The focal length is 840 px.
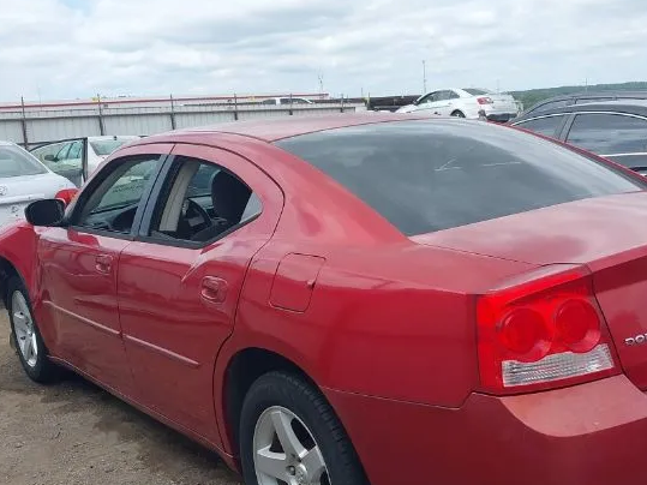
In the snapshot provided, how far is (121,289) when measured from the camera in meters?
3.71

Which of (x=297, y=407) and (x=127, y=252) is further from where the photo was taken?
(x=127, y=252)

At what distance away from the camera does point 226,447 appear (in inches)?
125

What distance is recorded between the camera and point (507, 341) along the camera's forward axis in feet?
6.79

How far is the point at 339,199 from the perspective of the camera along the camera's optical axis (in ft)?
9.11

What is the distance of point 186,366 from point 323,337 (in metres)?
0.97

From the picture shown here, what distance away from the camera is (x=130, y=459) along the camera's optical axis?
4.01 m

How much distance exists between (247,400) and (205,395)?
35 cm

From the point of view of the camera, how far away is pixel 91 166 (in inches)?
504

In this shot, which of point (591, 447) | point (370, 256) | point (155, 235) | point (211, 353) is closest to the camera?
point (591, 447)

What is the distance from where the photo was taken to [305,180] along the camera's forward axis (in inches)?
115

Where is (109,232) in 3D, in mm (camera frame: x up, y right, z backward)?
(46, -992, -4004)

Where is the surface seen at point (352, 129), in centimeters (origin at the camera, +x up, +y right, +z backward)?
(46, 12, -344)

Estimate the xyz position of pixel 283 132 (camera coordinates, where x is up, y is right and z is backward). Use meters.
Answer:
(0.44, -0.16, -3.40)

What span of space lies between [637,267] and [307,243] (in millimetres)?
1025

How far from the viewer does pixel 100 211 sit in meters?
4.38

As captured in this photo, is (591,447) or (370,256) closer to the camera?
(591,447)

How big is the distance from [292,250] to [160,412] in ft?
4.27

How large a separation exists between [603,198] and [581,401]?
1078mm

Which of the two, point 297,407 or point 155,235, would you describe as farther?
point 155,235

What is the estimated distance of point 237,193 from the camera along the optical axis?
3184 mm

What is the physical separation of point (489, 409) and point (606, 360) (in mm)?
333

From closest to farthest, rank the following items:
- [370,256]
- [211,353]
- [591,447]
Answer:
[591,447] < [370,256] < [211,353]
